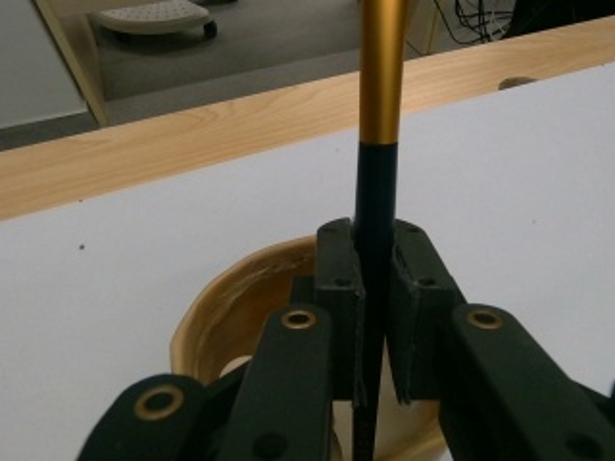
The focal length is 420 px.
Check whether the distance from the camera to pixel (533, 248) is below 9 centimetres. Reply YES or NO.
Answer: NO
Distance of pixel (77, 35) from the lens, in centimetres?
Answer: Approx. 126.0 centimetres
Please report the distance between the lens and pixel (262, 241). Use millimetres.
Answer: Approx. 222 millimetres
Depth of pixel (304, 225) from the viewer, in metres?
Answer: Approx. 0.228 metres
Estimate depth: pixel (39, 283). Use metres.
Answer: Approx. 0.210 metres
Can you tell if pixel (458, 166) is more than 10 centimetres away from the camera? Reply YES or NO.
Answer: YES
